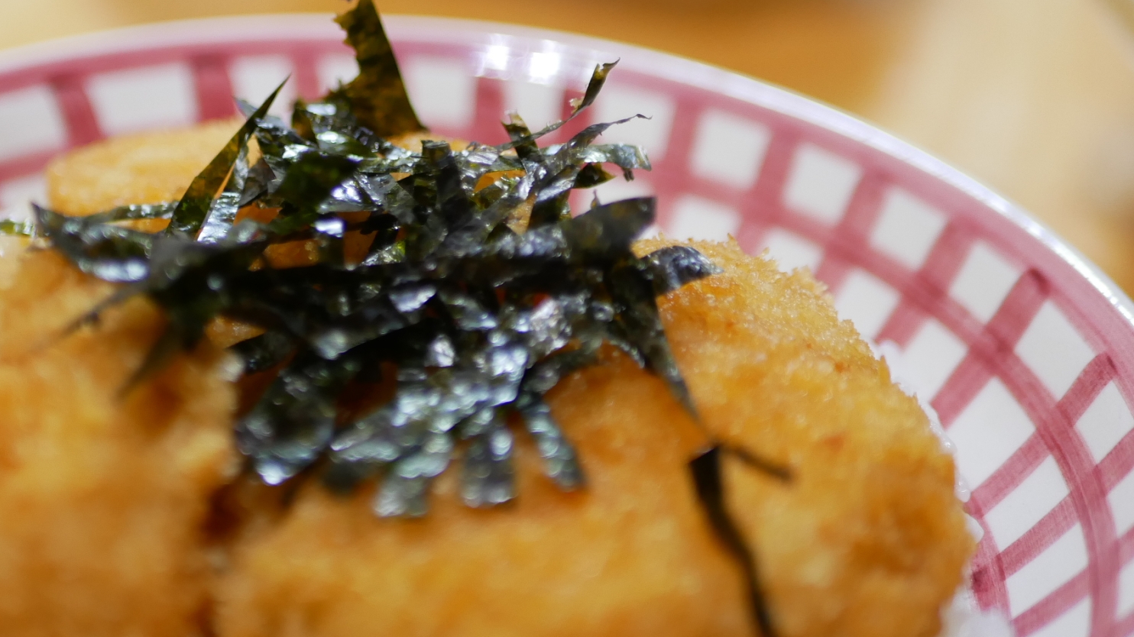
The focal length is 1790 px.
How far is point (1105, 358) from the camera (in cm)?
18.3
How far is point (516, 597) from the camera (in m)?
0.151
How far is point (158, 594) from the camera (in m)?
0.155
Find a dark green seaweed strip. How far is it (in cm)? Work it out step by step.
Location: (214, 176)
Opposite edges: (174, 234), (281, 81)
Span in pixels = sqrt((281 - 174)^2 + (234 - 81)^2) = 187 px
True span ≈ 1.9 cm
Distance from the camera = focal length * true span / span in pixels = 1790 * 1.9 / 187 = 18.2 cm
